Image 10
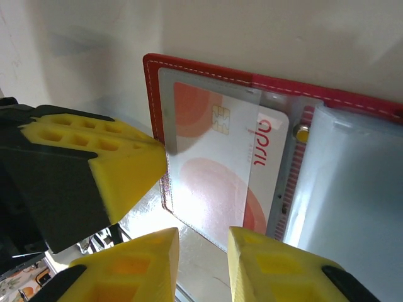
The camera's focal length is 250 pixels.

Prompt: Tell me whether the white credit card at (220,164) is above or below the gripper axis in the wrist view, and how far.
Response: up: 1.8 centimetres

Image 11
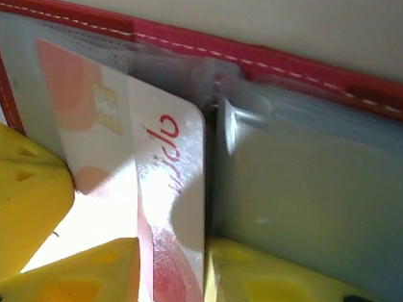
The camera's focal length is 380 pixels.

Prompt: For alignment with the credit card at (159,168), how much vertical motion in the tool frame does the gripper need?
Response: up: 2.6 centimetres

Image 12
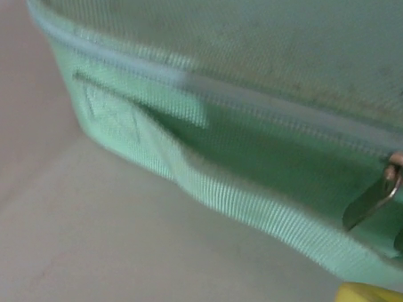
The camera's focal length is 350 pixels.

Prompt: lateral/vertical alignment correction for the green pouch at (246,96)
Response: right: 2.6 centimetres, up: 4.6 centimetres

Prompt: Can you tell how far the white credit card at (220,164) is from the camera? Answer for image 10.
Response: around 10.9 centimetres

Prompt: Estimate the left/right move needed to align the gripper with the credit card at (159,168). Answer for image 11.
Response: left: 0.3 centimetres

